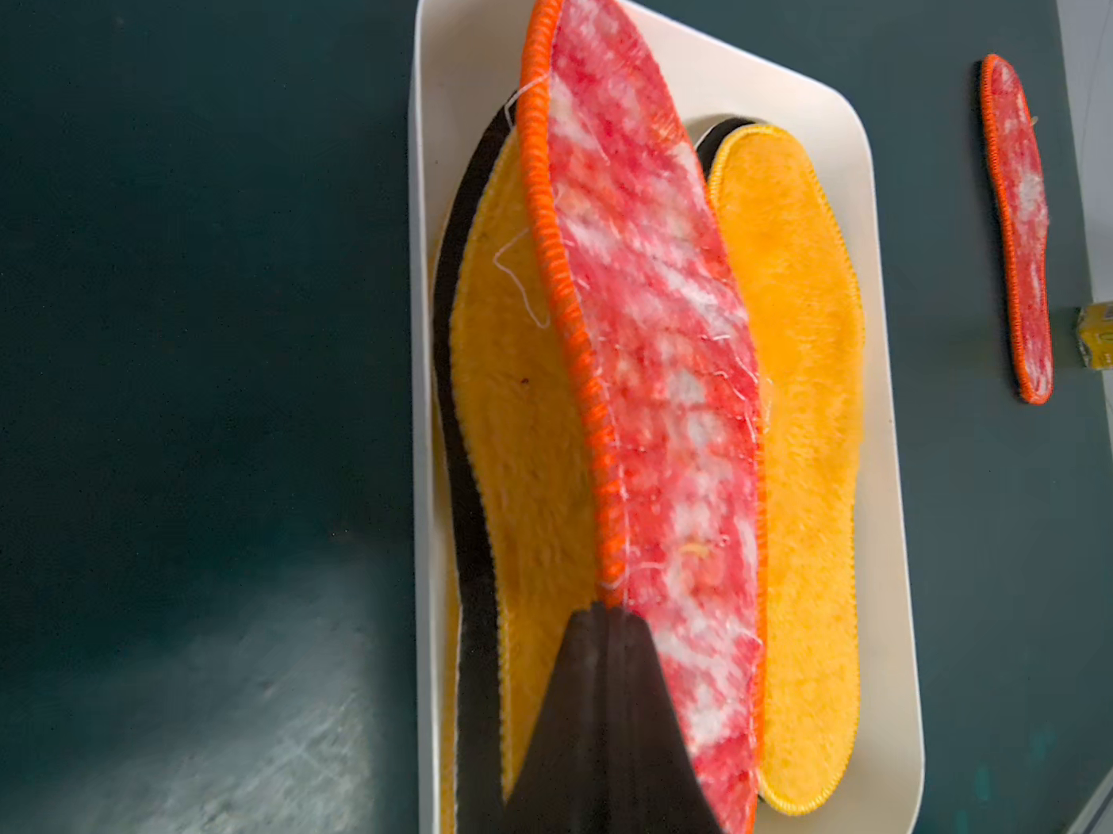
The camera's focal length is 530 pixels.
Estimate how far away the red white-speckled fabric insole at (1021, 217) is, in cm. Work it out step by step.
True size: about 23.1 cm
Opposite edges: (1002, 59), (1044, 401)
Size in the image = sqrt((1044 - 1002)^2 + (401 - 59)^2) = 345 px
Distance from the camera = focal length * true size / size in the image = 530 * 23.1 / 345 = 35.5 cm
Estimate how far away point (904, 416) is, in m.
0.29
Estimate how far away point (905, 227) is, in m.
0.31
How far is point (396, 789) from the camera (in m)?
0.14
